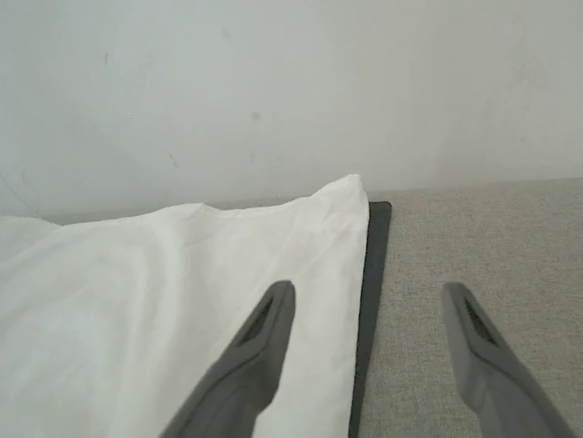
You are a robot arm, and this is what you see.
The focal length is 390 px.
| camera range to the surface at (x=24, y=211) | 654 mm. |
| closest to lens, the surface at (x=79, y=401) or the surface at (x=248, y=145) | The surface at (x=79, y=401). |
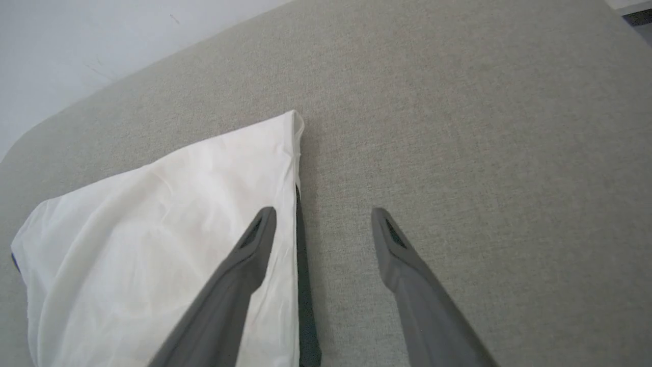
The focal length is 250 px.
| camera range to the surface at (x=215, y=109) | 280 mm. |
| closest to lens, the surface at (x=267, y=300) or the surface at (x=197, y=103) | The surface at (x=267, y=300). |
